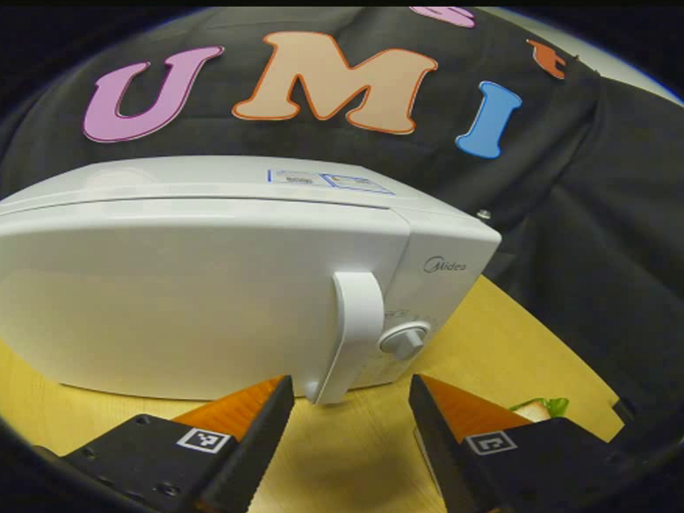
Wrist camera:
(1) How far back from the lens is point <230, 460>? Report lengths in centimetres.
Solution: 5.8 centimetres
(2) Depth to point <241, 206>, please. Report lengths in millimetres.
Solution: 127 millimetres
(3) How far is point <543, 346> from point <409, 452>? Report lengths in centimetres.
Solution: 37.1 centimetres
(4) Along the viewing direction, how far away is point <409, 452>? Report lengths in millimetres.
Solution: 202 millimetres
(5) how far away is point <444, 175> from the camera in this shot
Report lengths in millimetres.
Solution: 579 millimetres
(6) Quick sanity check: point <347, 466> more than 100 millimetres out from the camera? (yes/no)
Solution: yes
